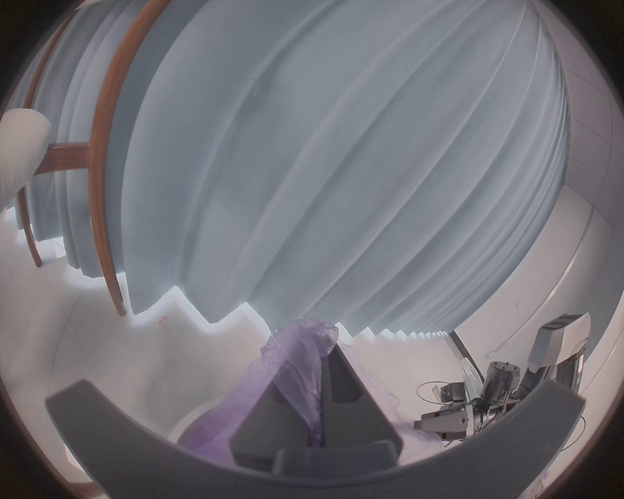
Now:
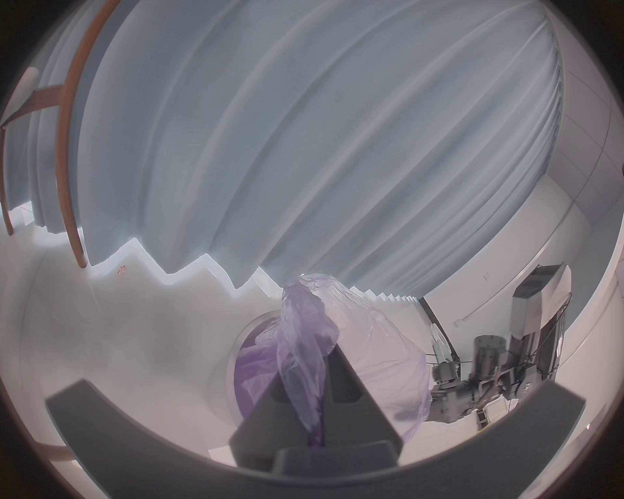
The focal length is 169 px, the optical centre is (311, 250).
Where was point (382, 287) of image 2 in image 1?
[413, 327]
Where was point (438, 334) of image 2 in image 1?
[470, 368]
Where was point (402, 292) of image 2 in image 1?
[432, 329]
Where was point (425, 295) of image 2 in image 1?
[456, 328]
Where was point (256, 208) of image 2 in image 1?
[300, 269]
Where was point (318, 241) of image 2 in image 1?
[356, 294]
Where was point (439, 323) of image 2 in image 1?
[470, 356]
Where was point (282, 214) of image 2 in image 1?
[326, 277]
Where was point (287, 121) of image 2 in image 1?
[331, 188]
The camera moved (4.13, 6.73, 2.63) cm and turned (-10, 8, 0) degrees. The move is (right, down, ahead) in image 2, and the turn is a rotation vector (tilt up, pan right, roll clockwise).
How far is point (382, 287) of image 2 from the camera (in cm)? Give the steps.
In image 1: (413, 327)
Lens distortion: too large to triangulate
Estimated depth ≈ 103.3 cm
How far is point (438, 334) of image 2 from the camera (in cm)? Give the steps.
In image 1: (470, 368)
Lens distortion: too large to triangulate
Estimated depth ≈ 148.8 cm
